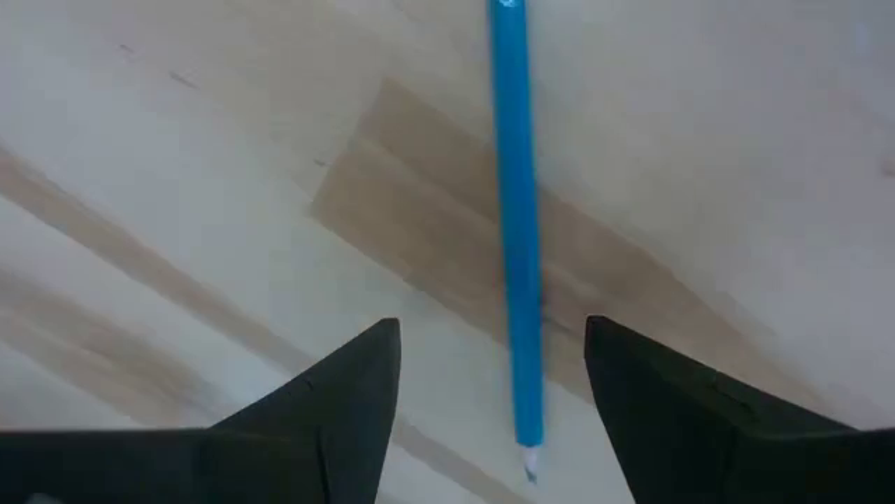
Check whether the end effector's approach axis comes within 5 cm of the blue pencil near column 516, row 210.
Yes.
